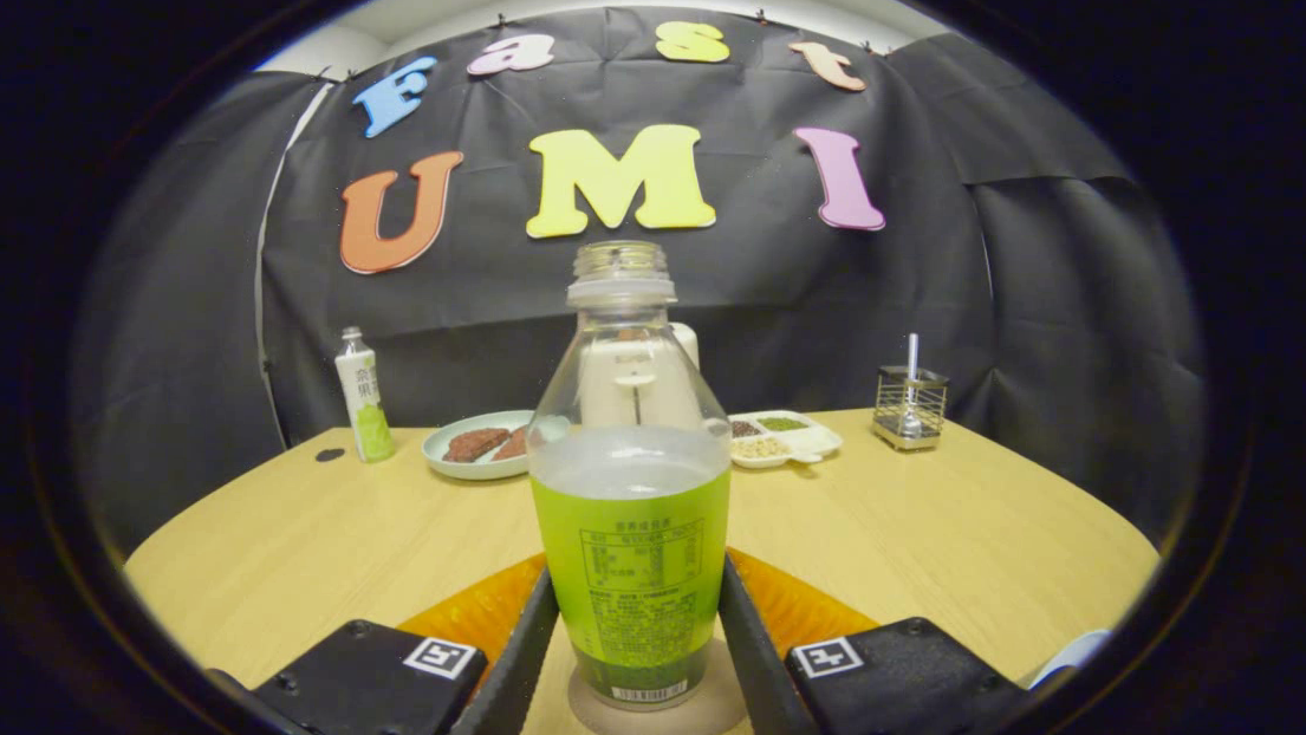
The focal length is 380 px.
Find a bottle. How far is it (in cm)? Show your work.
Pixel: (629, 433)
Edges: (531, 475), (728, 475)
Size in pixels = 728 - 531 = 197 px
True size ≈ 5.7 cm
Depth = focal length × true size / size in pixels = 380 × 5.7 / 197 = 11.0 cm
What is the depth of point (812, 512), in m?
0.282
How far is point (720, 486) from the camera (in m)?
0.107
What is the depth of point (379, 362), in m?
0.619
